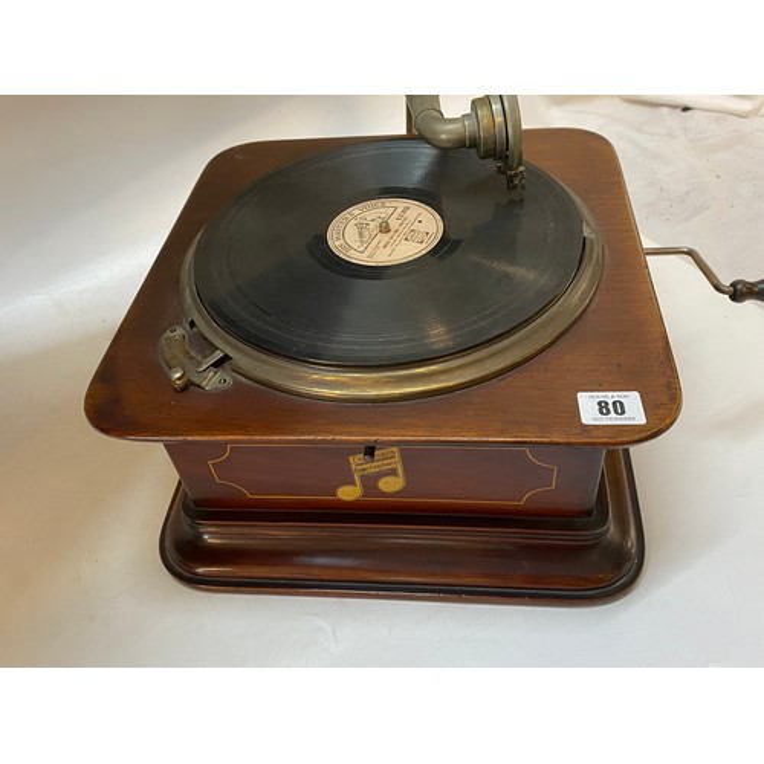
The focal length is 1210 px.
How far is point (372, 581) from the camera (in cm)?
75.4
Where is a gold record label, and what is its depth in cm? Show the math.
Location: (385, 231)
Opposite edges: (327, 239), (442, 225)
Apparent size = √((442 - 327)² + (239 - 225)²) = 116 px
Real size ≈ 7.3 cm
Distance = focal length × real size / apparent size = 1210 × 7.3 / 116 = 76.1 cm
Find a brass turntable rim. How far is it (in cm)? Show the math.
Location: (416, 372)
Opposite edges: (233, 369), (581, 314)
Apparent size = √((581 - 233)² + (369 - 314)²) = 352 px
Real size ≈ 19.9 cm
Distance = focal length × real size / apparent size = 1210 × 19.9 / 352 = 68.4 cm
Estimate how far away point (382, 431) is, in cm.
66.0
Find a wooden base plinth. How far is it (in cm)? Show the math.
Location: (417, 550)
Opposite edges: (161, 550), (642, 550)
Apparent size = 642 - 161 = 481 px
Real size ≈ 30.0 cm
Distance = focal length × real size / apparent size = 1210 × 30.0 / 481 = 75.5 cm
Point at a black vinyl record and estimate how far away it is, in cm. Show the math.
Location: (347, 277)
Opposite edges: (191, 274), (582, 237)
Apparent size = √((582 - 191)² + (274 - 237)²) = 393 px
Real size ≈ 24.1 cm
Distance = focal length × real size / apparent size = 1210 × 24.1 / 393 = 74.2 cm
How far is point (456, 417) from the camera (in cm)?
66.4
